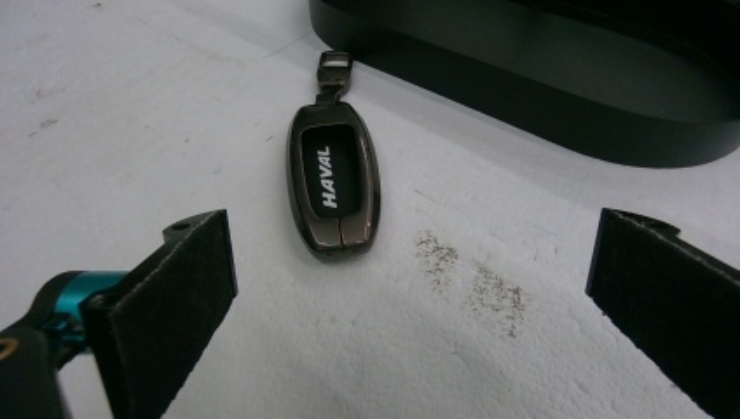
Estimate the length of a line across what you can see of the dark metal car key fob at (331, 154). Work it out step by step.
True span ≈ 3.8 cm
Endpoints: (289, 161), (372, 148)
Span in pixels = √((372 − 289)² + (161 − 148)²) = 84 px
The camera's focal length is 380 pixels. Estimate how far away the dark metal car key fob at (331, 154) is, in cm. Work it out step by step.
Depth = focal length × true span / span in pixels = 380 × 3.8 / 84 = 17.2 cm
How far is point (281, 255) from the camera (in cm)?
15.8
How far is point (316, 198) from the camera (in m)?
0.160
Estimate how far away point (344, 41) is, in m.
0.241
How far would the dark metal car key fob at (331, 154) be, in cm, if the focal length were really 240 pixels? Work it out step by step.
Depth = focal length × true span / span in pixels = 240 × 3.8 / 84 = 10.9 cm
